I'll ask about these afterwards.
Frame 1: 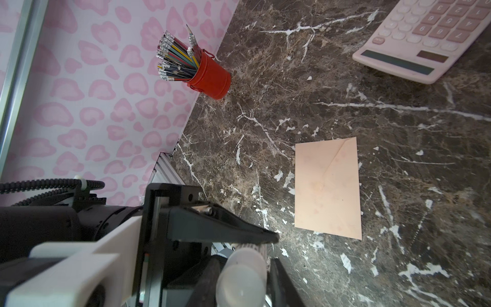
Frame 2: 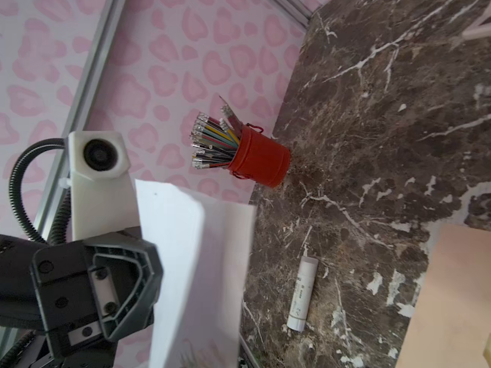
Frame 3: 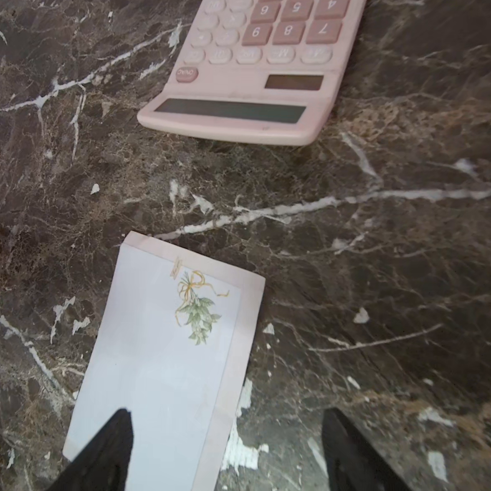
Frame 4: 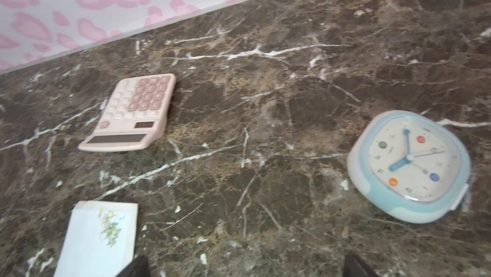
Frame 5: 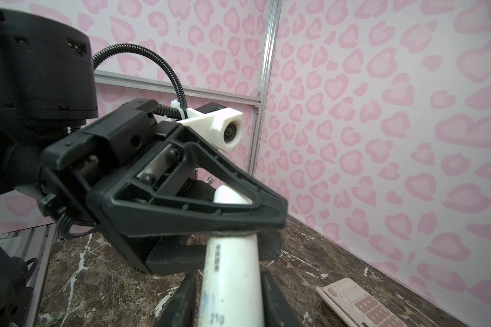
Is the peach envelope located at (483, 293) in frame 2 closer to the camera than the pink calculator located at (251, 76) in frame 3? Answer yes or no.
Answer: No
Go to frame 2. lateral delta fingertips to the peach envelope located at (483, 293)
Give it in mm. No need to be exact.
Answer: 175 mm to the right
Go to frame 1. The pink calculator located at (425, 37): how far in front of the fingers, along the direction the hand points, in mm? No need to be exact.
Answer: Roughly 238 mm
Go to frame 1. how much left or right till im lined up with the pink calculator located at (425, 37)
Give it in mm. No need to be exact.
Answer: 274 mm to the right
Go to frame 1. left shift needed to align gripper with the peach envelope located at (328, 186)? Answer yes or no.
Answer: No
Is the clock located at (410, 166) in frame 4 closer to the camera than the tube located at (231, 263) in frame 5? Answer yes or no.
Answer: No
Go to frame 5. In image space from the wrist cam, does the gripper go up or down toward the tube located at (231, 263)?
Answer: Up
